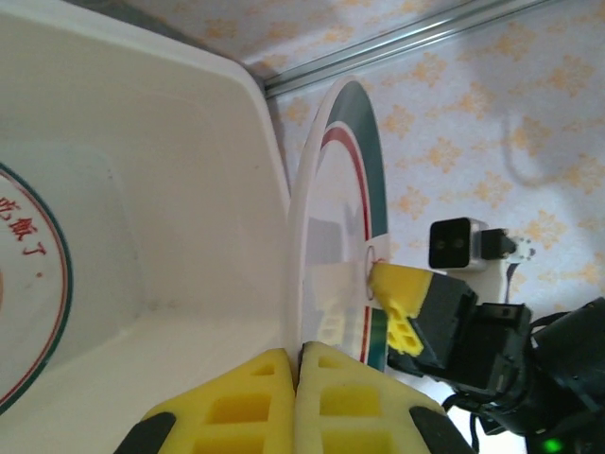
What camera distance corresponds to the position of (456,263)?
11.33 inches

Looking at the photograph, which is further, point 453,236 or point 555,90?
point 555,90

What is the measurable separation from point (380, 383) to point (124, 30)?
0.212 m

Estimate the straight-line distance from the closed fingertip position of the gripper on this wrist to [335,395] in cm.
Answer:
2.4

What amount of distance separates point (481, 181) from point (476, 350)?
423 millimetres

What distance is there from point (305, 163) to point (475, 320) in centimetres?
21.7

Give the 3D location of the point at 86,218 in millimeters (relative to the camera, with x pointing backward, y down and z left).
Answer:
(-345, -9, 198)

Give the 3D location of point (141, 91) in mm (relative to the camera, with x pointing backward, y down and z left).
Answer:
(-257, -95, 109)

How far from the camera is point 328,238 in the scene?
0.170 metres

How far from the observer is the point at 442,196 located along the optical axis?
2.026ft

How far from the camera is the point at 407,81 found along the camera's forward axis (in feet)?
2.060

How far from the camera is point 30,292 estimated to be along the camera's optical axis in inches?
9.96

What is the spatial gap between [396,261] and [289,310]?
0.606 m

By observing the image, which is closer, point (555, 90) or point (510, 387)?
point (510, 387)

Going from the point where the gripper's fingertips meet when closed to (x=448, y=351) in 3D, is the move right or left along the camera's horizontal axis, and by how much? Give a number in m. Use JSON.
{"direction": "right", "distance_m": 0.098}

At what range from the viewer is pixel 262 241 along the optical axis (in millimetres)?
333

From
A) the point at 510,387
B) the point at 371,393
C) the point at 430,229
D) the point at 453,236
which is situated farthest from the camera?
the point at 430,229

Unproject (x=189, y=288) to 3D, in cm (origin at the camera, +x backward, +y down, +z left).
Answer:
(-37.7, 6.2, 11.0)

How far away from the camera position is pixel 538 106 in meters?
0.546

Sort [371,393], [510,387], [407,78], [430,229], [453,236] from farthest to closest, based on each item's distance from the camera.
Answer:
[407,78]
[430,229]
[453,236]
[510,387]
[371,393]

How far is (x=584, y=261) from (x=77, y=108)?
650 mm

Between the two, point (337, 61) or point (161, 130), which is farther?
point (337, 61)

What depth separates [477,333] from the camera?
0.802 feet

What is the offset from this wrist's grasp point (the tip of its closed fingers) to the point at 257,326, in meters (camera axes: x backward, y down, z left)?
(-0.227, 0.050, 0.036)

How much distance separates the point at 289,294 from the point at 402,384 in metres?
0.029

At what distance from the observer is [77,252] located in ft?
1.090

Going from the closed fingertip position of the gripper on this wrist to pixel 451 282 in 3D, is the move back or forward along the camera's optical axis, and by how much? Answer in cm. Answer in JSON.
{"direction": "forward", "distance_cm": 15.0}
